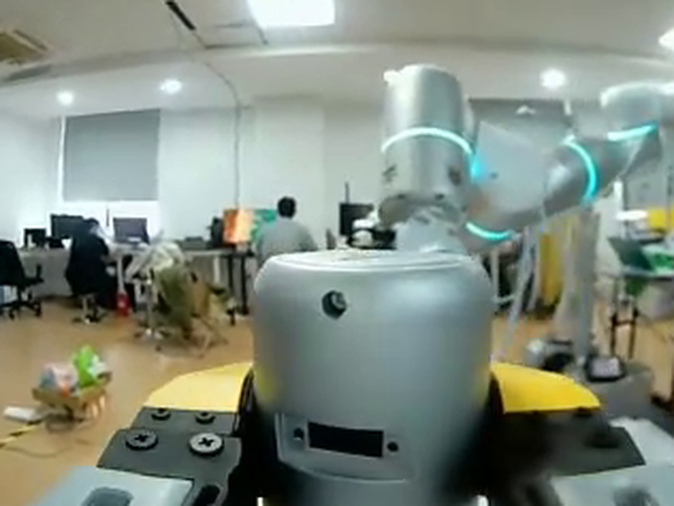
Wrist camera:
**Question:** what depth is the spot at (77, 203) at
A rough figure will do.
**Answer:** Roughly 4.9 m.

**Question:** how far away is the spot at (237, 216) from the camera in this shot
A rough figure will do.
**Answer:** Roughly 4.9 m.

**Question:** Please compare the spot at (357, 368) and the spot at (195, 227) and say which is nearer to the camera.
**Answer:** The spot at (357, 368).

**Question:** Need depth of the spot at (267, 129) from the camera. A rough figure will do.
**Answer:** Roughly 5.1 m.

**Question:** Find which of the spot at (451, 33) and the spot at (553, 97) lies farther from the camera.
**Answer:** The spot at (553, 97).

